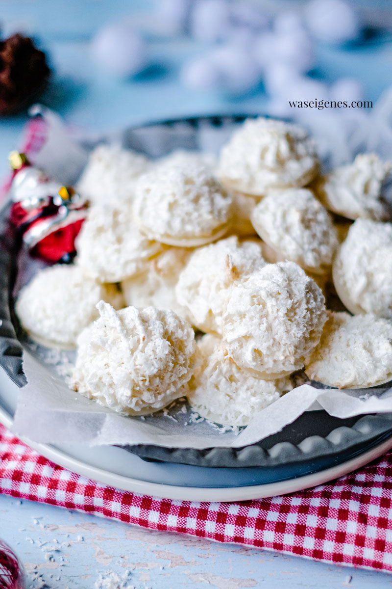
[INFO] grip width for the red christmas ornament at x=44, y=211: 33 mm.
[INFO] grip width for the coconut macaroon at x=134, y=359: 48 mm.
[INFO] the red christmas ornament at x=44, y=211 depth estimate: 389 mm.
